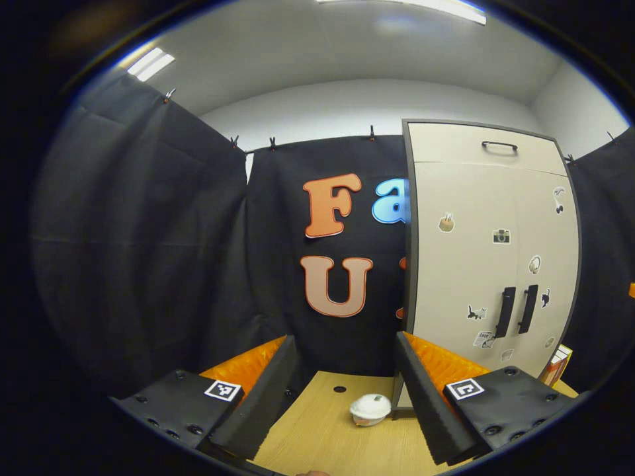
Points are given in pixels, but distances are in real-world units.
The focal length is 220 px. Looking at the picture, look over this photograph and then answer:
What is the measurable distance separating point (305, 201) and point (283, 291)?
1.668ft

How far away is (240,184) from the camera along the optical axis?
1048mm

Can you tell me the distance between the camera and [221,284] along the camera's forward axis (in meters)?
0.853

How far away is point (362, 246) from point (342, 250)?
0.092 metres

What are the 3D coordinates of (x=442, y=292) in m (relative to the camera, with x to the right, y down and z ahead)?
(0.287, 0.146, 0.416)

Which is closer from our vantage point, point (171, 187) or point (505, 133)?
point (505, 133)

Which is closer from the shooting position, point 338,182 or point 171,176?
point 171,176

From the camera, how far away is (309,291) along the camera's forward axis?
970 mm

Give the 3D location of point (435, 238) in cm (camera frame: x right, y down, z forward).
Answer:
(27.3, 0.0, 43.6)

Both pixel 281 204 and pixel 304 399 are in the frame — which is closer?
pixel 304 399

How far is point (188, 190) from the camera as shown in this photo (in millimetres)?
737

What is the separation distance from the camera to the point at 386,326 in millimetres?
855

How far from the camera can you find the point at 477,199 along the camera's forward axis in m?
0.409

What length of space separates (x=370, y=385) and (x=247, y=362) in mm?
974

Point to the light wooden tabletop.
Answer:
[345,443]

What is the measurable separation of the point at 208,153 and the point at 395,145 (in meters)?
0.953

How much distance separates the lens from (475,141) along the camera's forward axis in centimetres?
42.6

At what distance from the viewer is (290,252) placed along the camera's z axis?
3.365 feet
